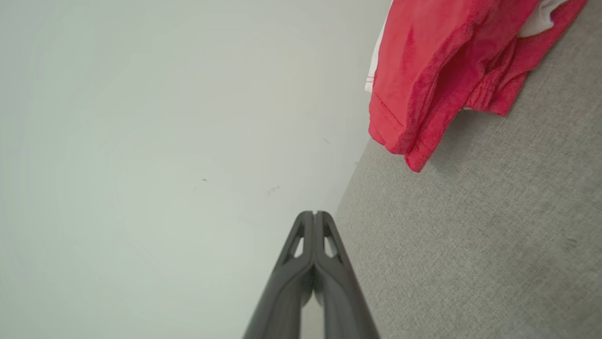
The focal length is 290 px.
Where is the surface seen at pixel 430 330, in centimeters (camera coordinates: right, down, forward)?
(9.2, 11.4, 19.5)

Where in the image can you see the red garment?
[448, 55]

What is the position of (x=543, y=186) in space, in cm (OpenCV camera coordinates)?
(12.9, 0.9, 14.4)

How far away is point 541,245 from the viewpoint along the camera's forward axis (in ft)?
0.444

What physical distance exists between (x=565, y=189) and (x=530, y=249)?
35 millimetres

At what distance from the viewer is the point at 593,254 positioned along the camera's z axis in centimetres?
11.2

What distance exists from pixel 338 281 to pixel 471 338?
14.3cm

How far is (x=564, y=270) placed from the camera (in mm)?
121

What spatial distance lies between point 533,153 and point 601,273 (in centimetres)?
7.2

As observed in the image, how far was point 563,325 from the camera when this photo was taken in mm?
114

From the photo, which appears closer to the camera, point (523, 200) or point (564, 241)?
point (564, 241)

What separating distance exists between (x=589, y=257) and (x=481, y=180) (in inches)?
3.13

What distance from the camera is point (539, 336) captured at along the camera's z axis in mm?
123

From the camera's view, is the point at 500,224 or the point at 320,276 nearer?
the point at 320,276

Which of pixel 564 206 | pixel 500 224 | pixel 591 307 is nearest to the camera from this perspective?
pixel 591 307

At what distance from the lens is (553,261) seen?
12.8cm

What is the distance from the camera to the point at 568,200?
0.129 metres

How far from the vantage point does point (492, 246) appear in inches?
6.46
